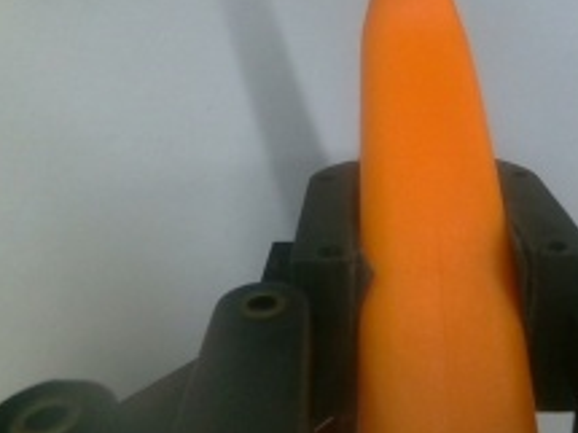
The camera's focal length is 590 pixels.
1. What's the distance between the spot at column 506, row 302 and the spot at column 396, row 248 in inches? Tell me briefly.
0.6 inches
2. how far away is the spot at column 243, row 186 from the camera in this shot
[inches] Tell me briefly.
I'd estimate 6.7 inches.
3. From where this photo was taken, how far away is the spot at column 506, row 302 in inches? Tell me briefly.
Roughly 2.9 inches.
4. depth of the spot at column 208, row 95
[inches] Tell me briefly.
Around 7.5 inches.
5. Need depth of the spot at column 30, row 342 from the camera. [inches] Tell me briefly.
I'd say 5.6 inches.
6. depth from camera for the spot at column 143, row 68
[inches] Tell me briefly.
Somewhere near 7.7 inches.
